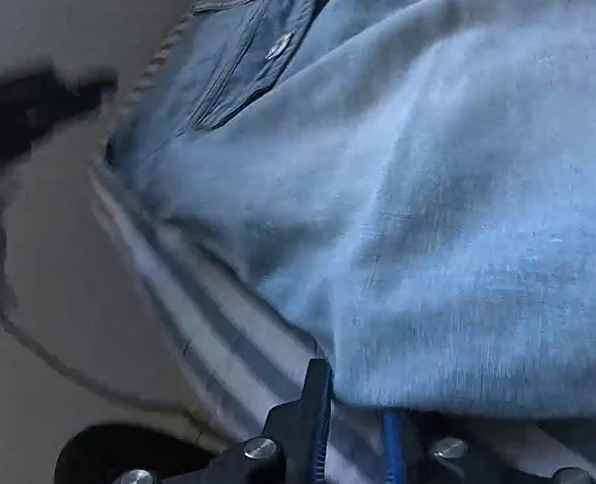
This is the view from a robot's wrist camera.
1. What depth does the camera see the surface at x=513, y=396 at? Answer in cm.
The camera is 7.6 cm from the surface at x=513, y=396.
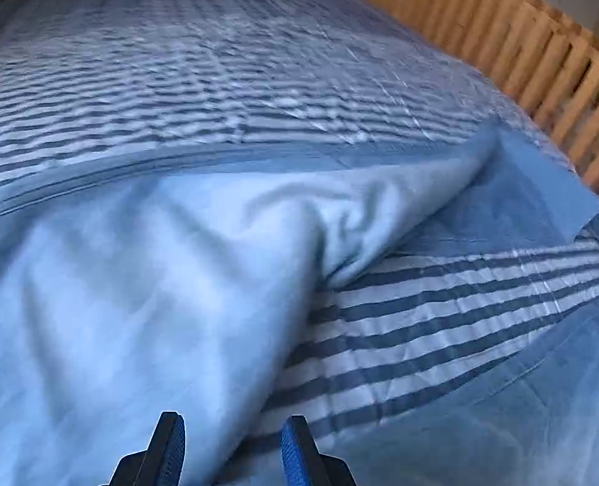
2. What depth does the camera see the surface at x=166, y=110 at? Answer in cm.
The camera is 33.2 cm from the surface at x=166, y=110.
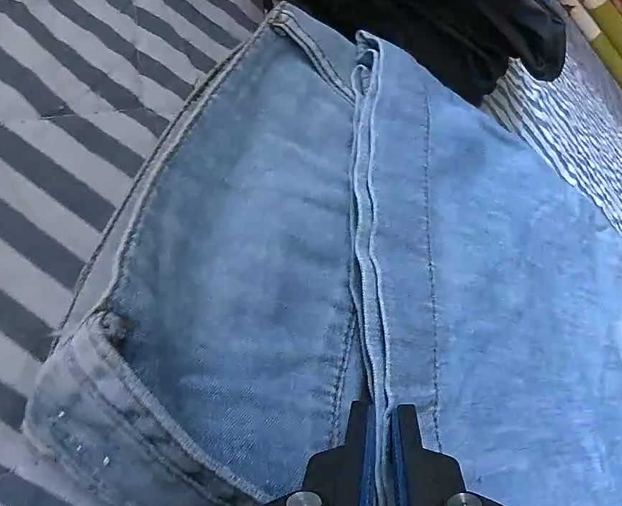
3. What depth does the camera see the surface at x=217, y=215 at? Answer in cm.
The camera is 12.3 cm from the surface at x=217, y=215.
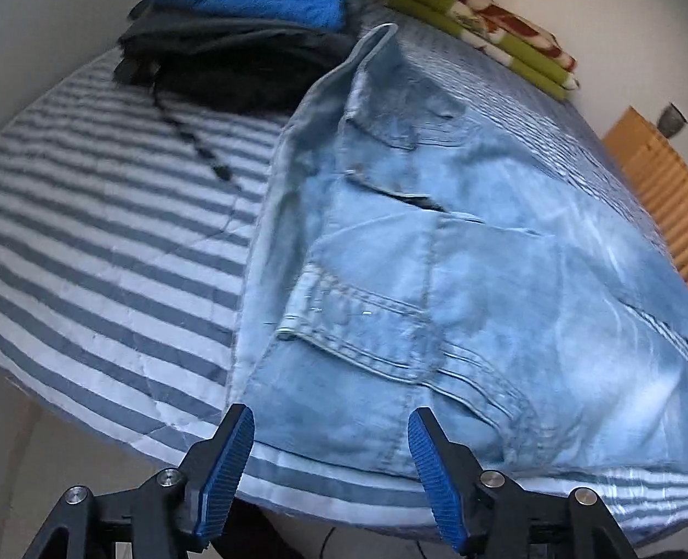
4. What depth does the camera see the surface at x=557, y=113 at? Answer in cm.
The camera is 92.3 cm from the surface at x=557, y=113.
